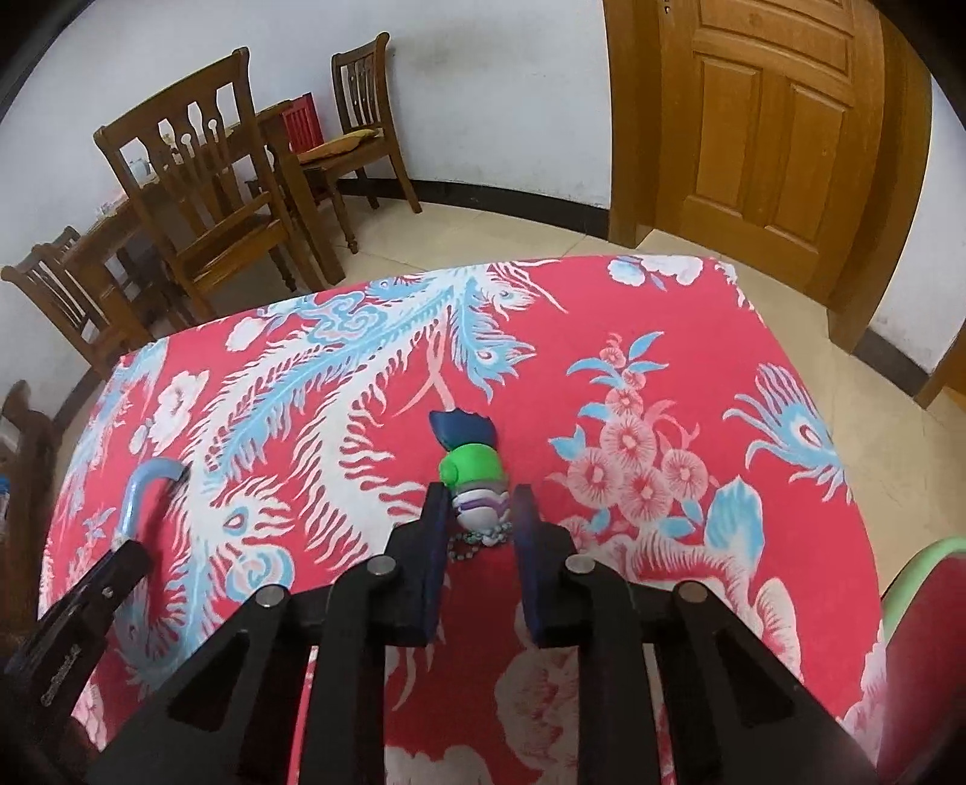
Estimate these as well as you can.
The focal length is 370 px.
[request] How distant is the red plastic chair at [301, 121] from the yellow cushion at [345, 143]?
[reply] about 26.8 inches
